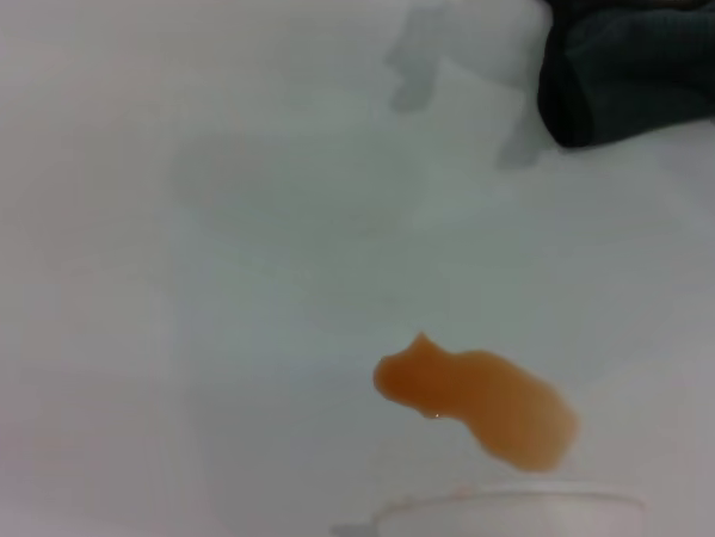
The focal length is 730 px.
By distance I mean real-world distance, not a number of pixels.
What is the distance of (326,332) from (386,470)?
57 millimetres

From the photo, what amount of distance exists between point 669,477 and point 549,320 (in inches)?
2.71

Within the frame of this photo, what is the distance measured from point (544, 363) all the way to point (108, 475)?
16.0 cm

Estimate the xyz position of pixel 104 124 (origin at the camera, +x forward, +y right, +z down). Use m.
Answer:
(0.327, -0.113, -0.064)

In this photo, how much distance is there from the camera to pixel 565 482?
250 mm

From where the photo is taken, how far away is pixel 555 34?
0.356m

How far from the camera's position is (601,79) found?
32.6 cm

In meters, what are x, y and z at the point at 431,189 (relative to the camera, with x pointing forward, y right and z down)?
(0.316, 0.032, -0.035)

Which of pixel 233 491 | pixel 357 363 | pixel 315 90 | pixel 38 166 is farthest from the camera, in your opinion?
pixel 315 90

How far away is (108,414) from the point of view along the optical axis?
257mm

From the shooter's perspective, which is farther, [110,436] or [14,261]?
[14,261]

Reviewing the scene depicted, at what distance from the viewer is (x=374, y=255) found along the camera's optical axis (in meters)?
0.296

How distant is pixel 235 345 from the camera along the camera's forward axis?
0.894ft

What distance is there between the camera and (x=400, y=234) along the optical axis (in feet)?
0.992

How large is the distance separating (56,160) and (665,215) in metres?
0.262

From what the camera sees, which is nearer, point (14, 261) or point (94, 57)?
point (14, 261)

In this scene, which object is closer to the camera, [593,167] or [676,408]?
[676,408]

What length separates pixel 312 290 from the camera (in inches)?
11.28

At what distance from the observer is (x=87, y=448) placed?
25.0cm

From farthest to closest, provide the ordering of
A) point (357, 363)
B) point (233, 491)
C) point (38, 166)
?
point (38, 166), point (357, 363), point (233, 491)

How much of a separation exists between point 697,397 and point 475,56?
0.622 feet

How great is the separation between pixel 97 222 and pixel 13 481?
10.6 centimetres

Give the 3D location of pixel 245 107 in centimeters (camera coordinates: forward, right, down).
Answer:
(33.6, -5.2, -7.4)
